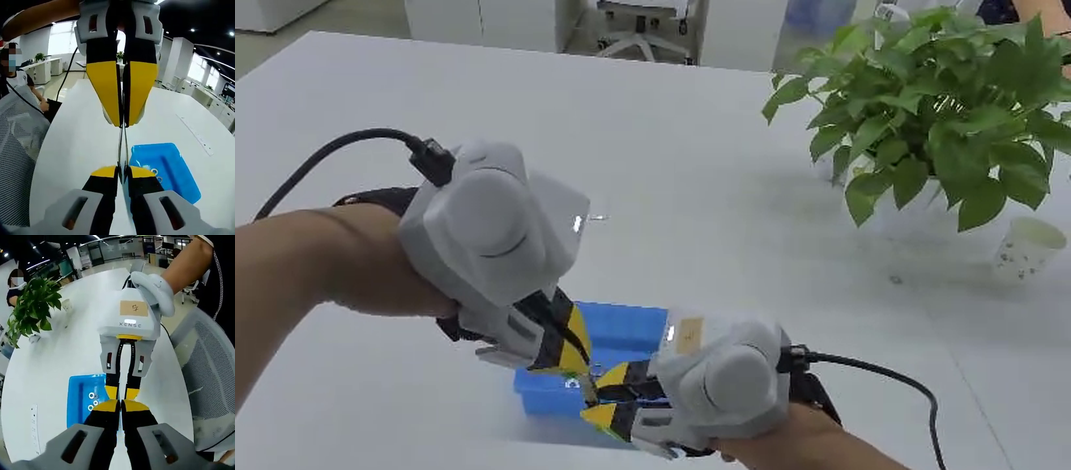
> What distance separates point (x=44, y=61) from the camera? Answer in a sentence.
It's roughly 2.44 m from the lens.
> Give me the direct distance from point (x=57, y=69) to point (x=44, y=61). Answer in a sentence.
I get 0.94 m.
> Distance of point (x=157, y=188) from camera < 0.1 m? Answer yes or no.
Yes.
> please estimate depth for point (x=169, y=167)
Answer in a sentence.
Its depth is about 0.23 m.
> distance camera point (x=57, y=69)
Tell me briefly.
About 3.37 m.
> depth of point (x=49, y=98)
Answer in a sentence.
It's about 1.98 m away.
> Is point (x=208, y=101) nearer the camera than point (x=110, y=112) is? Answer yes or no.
No.
